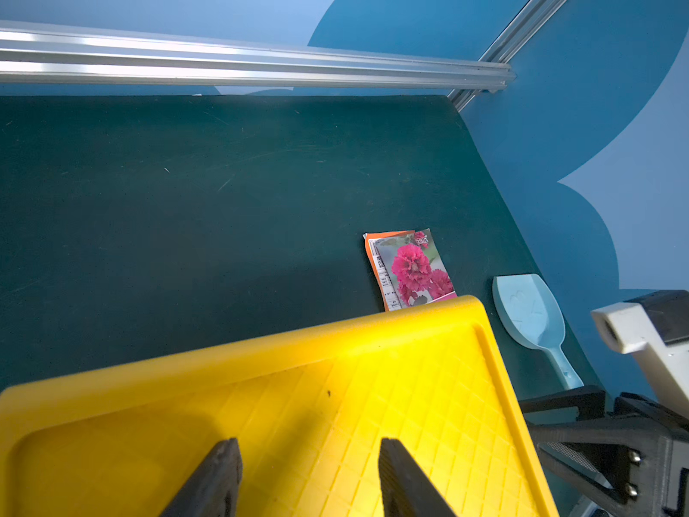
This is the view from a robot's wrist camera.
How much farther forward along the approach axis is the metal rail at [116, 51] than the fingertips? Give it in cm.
27.6 cm
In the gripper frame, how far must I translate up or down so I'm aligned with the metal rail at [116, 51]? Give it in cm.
14.1 cm up
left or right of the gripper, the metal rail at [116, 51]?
left
